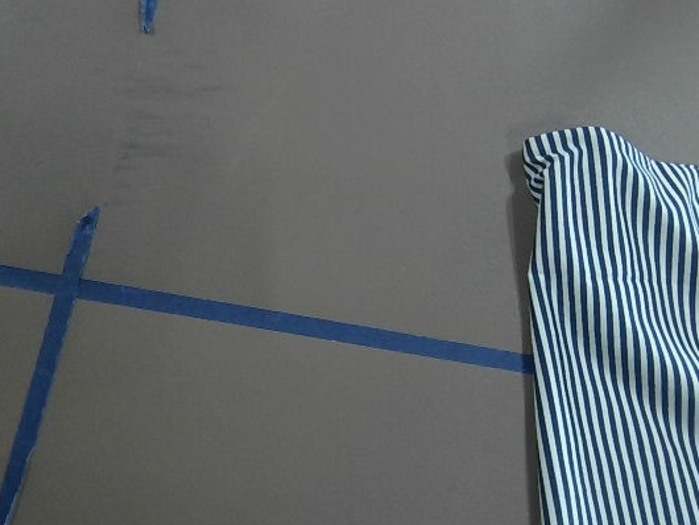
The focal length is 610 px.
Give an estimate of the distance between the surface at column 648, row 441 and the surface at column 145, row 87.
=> 32 cm.
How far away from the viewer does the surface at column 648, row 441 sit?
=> 32 cm.
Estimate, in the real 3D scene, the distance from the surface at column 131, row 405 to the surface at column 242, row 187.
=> 12 cm.
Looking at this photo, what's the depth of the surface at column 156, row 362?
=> 30 cm.
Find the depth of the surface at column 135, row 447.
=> 29 cm.
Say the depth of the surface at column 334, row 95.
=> 34 cm.
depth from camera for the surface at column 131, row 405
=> 29 cm.
